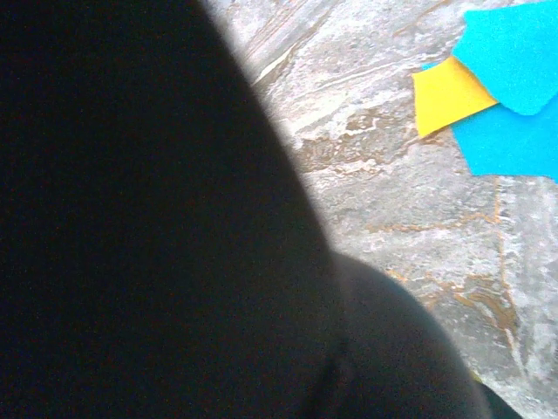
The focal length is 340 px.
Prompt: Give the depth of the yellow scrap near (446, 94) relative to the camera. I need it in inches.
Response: 8.1 inches

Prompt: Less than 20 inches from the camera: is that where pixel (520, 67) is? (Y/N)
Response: Y

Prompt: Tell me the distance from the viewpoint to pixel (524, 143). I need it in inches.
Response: 7.1 inches

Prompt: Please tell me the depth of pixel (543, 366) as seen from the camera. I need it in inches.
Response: 6.3 inches

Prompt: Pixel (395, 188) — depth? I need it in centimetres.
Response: 21.6 centimetres

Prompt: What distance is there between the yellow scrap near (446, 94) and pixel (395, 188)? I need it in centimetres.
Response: 6.4 centimetres

